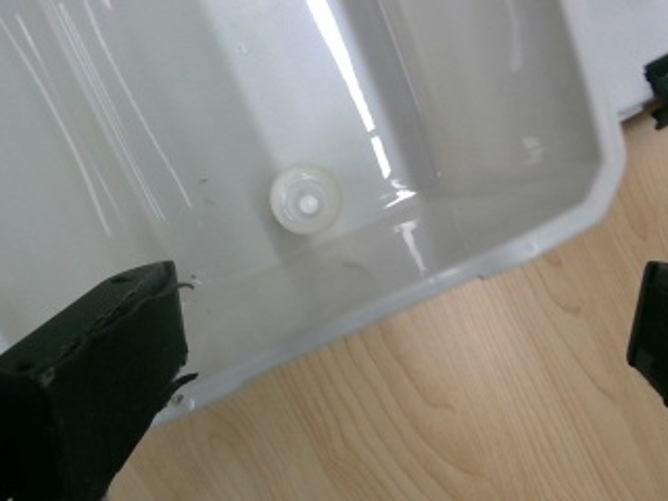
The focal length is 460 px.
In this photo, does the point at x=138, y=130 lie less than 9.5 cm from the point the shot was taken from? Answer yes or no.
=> No
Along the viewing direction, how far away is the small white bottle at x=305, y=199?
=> Approximately 24 cm
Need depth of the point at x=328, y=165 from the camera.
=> Approximately 25 cm
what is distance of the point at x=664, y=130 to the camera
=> Approximately 26 cm
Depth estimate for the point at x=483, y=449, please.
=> Approximately 27 cm
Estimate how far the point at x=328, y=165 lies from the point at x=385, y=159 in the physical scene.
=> Approximately 3 cm
